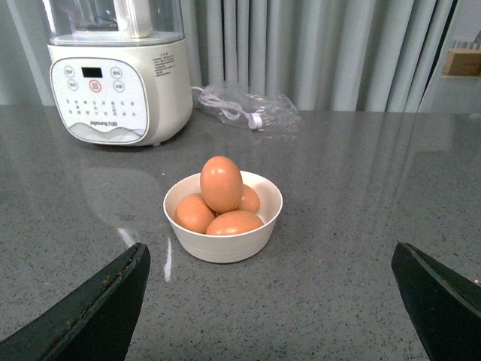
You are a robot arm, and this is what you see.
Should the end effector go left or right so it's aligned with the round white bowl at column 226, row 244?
left
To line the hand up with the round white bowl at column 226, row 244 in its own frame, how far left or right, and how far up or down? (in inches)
0.8 left; 4.2 down
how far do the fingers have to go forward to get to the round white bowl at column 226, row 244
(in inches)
4.9
